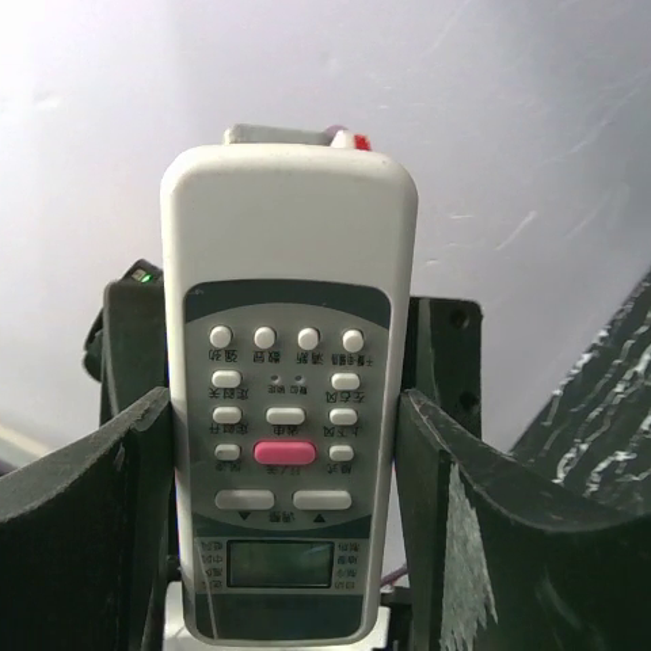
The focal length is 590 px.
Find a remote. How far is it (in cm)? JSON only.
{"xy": [285, 216], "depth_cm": 12.2}
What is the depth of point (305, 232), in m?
0.124
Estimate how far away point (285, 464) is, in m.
0.140
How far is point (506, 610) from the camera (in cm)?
6.4
